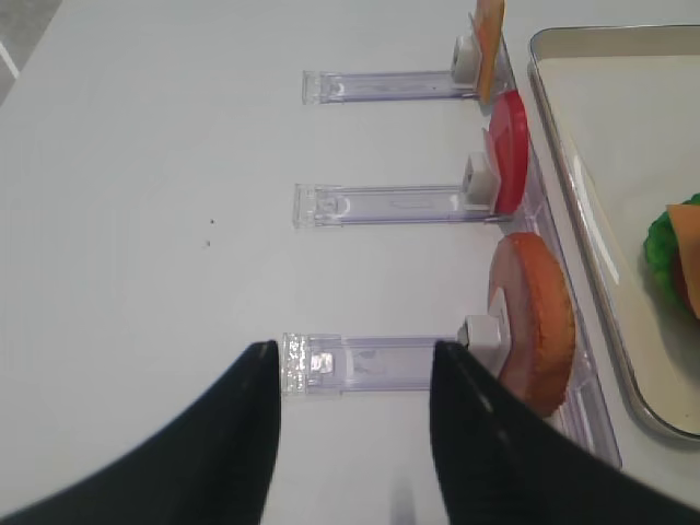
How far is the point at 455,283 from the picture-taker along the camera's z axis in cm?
36.9

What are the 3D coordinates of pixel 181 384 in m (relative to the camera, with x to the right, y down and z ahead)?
(-0.109, 0.094, 0.344)

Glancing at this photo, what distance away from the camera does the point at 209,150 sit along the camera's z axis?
1.534 ft

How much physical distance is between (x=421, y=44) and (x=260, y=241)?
10.84 inches

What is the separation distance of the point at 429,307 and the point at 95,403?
222 mm

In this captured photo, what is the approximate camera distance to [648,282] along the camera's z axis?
1.147 feet

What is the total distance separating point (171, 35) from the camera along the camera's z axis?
56.9 centimetres

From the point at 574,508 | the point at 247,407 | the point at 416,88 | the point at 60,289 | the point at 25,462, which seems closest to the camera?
the point at 574,508

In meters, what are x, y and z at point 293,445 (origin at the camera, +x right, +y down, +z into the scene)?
(-0.034, 0.122, 0.316)

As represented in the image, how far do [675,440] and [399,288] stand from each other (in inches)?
7.05

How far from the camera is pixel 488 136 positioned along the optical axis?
0.397m

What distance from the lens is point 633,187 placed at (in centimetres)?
39.7

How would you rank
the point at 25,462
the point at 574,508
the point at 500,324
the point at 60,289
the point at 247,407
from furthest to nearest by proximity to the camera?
1. the point at 60,289
2. the point at 25,462
3. the point at 500,324
4. the point at 247,407
5. the point at 574,508

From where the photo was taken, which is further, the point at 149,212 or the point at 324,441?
the point at 149,212

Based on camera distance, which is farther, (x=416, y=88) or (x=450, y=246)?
(x=416, y=88)

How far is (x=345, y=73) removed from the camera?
51.6 cm

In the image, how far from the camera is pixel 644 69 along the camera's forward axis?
1.568 ft

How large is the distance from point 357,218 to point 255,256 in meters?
0.082

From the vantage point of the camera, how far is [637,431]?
0.300 meters

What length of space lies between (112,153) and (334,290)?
0.808 feet

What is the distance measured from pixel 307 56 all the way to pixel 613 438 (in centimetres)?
42.1

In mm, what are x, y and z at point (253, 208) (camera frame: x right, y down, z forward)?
(-78, -23, 425)
